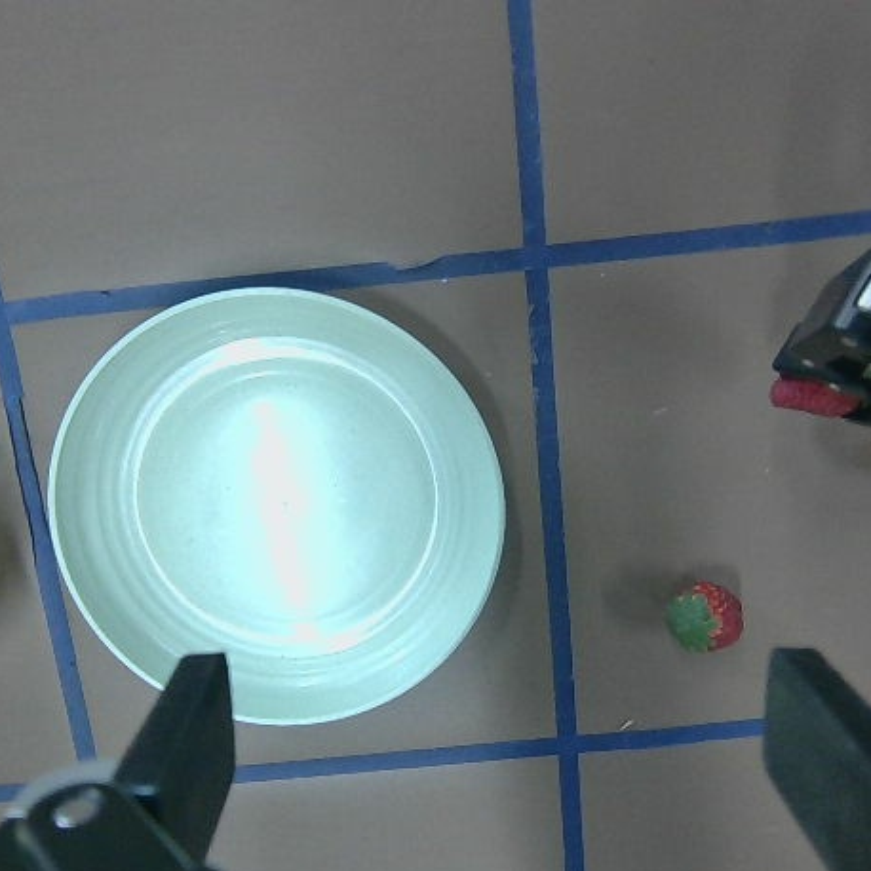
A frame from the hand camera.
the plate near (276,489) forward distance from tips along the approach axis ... 243 mm
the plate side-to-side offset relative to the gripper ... left by 88 mm
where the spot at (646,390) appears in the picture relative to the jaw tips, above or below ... above
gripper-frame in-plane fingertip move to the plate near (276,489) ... left by 88 mm and down by 29 mm
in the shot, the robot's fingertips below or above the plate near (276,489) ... below
